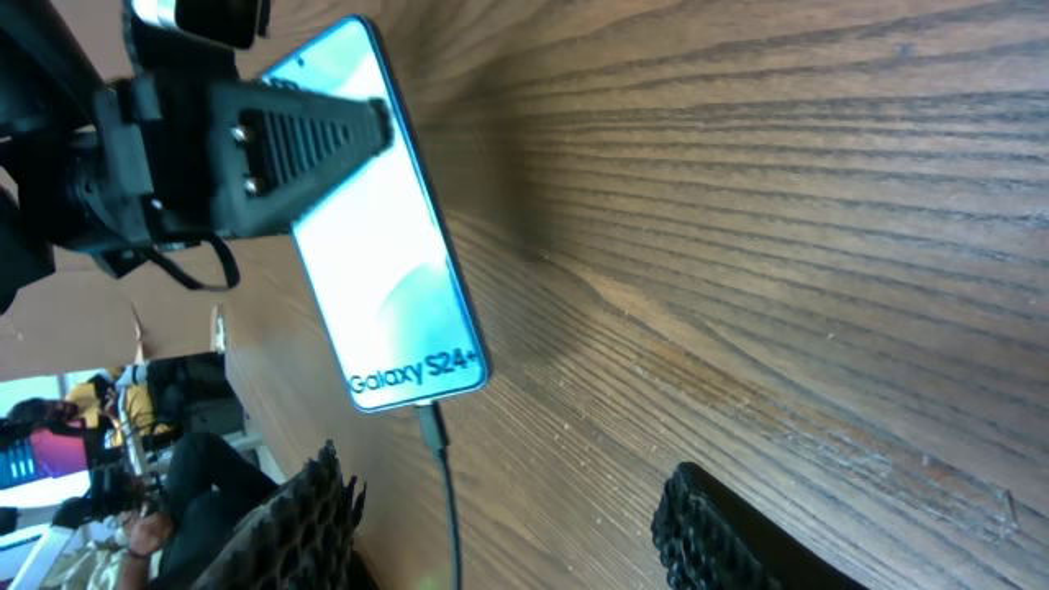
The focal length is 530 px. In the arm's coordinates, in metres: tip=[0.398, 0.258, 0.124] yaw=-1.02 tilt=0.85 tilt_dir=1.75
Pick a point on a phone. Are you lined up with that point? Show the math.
Phone: at (377, 253)
Going straight down, the gripper lands at: (799, 354)
Error right in the image ~ -0.137 m
Error up in the image ~ 0.031 m
Image right, in the arm's axes = (cos(yaw), sin(yaw)) = (cos(-1.02), sin(-1.02)) = (0.523, -0.852)
Image up, in the arm's axes = (-sin(yaw), cos(yaw)) = (0.852, 0.523)
Move = error right * image right + error up * image up = -0.137 * (0.523, -0.852) + 0.031 * (0.852, 0.523) = (-0.045, 0.133) m
Target = tip + move = (0.398, 0.258) + (-0.045, 0.133) = (0.353, 0.391) m
Distance to move = sqrt((-0.045)**2 + 0.133**2) = 0.140 m
Lined up (within 0.02 m)? 0.140 >= 0.02, so no
